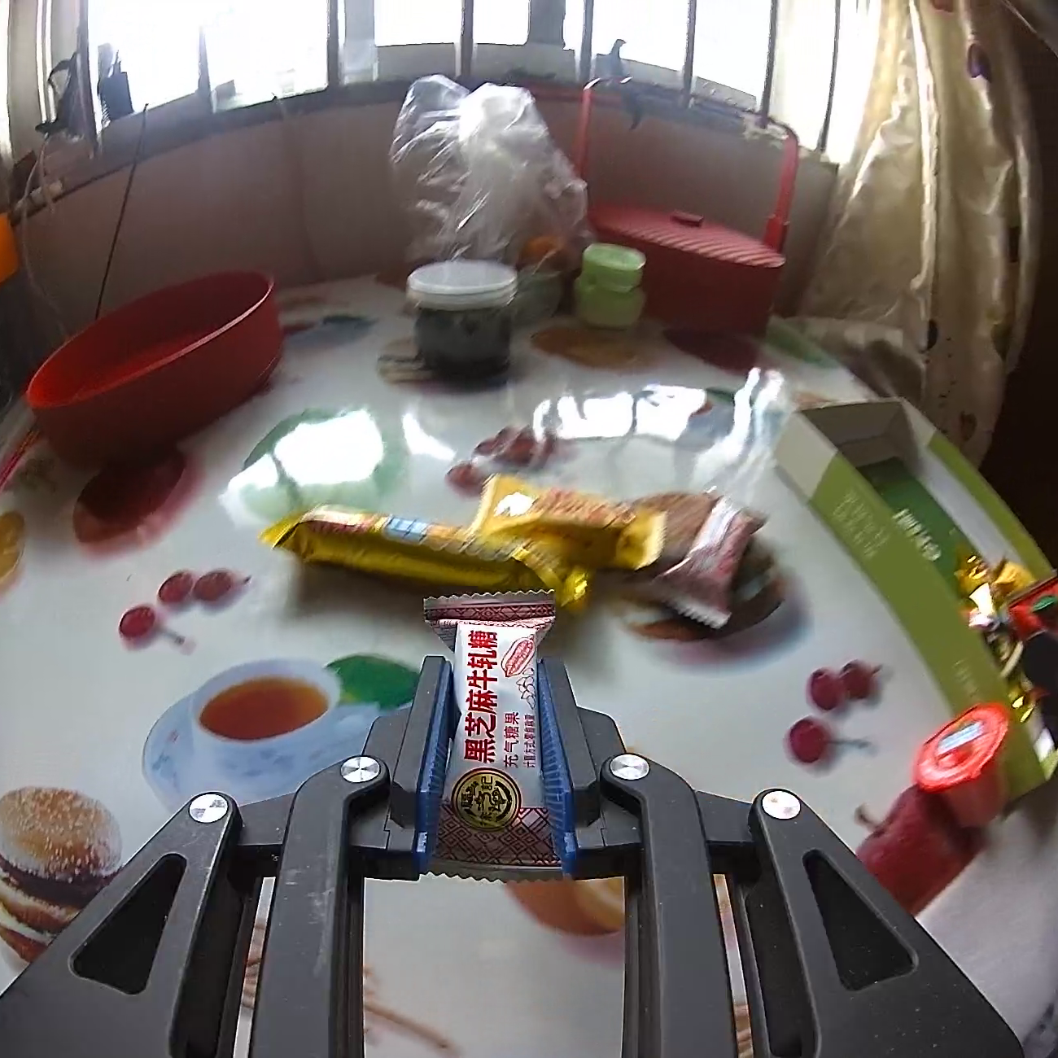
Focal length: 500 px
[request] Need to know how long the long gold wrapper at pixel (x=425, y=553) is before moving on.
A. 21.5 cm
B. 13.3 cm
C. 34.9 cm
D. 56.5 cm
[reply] B.
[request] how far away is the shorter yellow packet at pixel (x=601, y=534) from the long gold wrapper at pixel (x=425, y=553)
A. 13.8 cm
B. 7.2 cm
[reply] B.
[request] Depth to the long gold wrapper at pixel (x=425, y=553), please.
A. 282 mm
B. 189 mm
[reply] B.
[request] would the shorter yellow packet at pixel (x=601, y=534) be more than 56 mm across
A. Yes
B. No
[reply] B.
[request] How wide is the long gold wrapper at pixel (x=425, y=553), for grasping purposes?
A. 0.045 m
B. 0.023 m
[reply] B.
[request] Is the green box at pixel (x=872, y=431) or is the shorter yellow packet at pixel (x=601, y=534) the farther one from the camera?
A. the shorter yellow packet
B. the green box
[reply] B.
